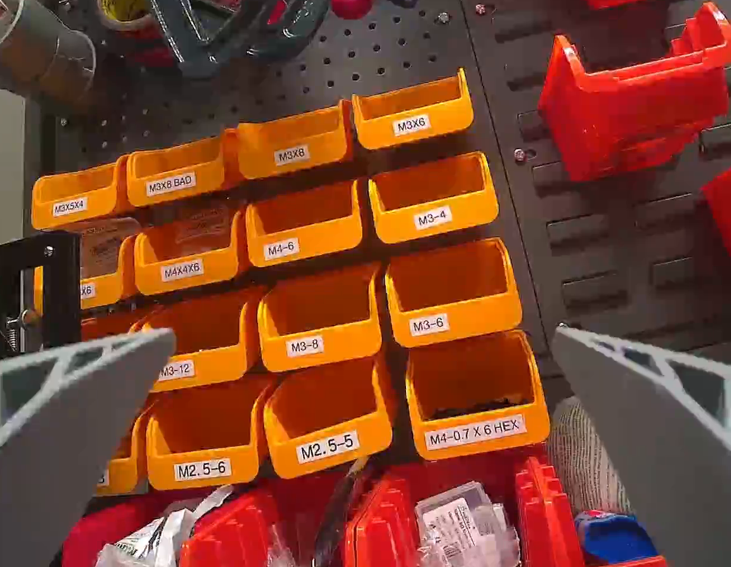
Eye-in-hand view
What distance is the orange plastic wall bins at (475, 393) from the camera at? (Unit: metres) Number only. 0.463
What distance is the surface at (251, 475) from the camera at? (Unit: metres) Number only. 0.428
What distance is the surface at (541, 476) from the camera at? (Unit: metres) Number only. 0.347
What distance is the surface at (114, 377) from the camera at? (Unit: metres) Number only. 0.095
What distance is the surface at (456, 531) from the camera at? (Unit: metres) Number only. 0.381
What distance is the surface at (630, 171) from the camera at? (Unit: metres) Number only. 0.471
